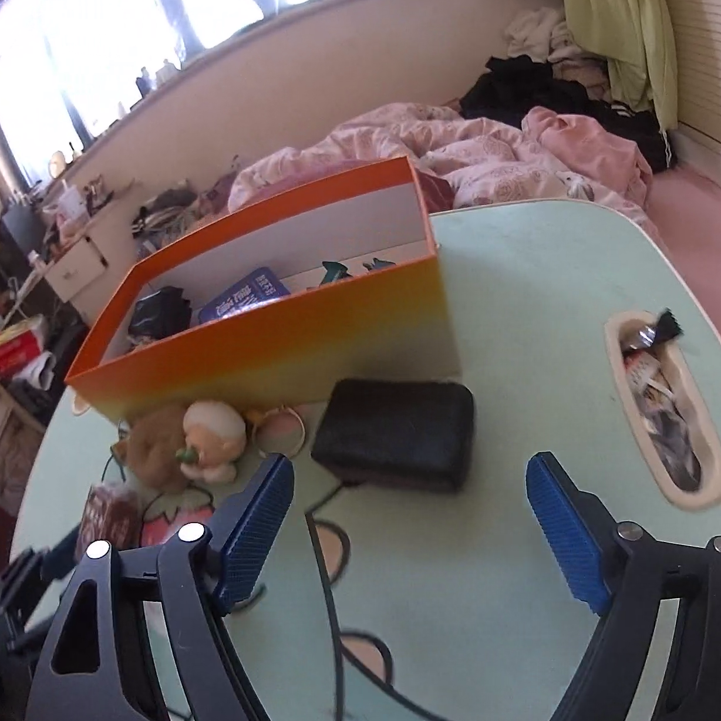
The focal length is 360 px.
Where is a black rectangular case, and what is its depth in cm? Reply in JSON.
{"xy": [396, 433], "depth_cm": 15.3}
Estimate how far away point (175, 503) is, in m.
0.175
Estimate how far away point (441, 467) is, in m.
0.141
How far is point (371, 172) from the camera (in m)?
0.223
